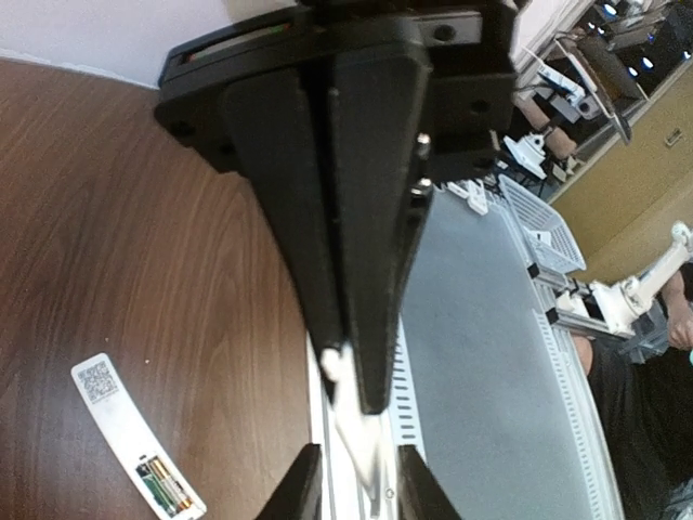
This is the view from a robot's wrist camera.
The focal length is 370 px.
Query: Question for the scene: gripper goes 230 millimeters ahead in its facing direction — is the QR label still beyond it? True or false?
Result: false
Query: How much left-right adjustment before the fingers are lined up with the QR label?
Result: Maybe 200 millimeters left.
